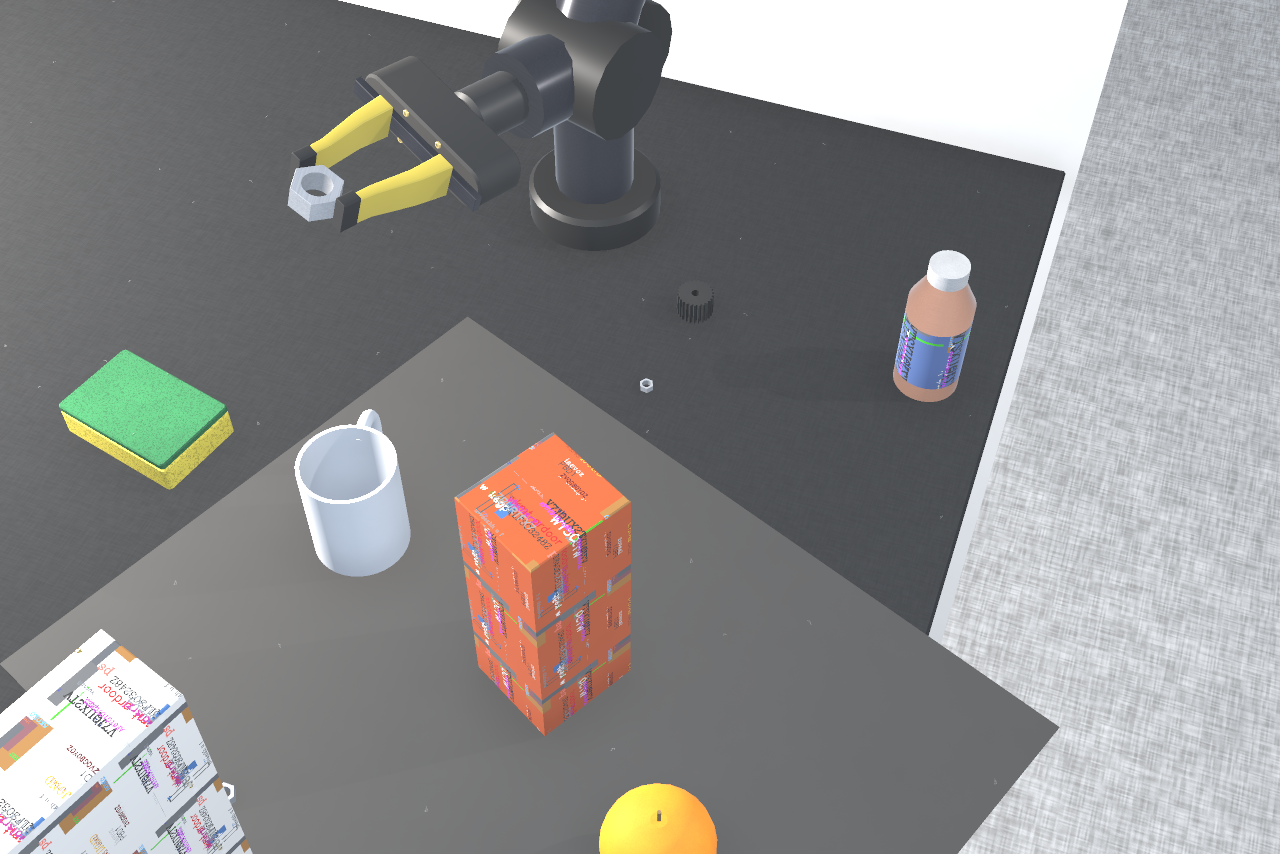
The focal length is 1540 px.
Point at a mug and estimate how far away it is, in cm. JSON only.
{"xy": [349, 474], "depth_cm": 109.9}
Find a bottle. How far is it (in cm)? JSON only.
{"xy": [935, 329], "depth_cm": 113.2}
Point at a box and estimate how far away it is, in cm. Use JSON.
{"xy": [548, 580], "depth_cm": 88.0}
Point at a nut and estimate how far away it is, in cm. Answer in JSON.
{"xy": [315, 181], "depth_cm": 102.4}
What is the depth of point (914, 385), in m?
1.183
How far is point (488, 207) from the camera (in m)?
1.333
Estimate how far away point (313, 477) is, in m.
1.073
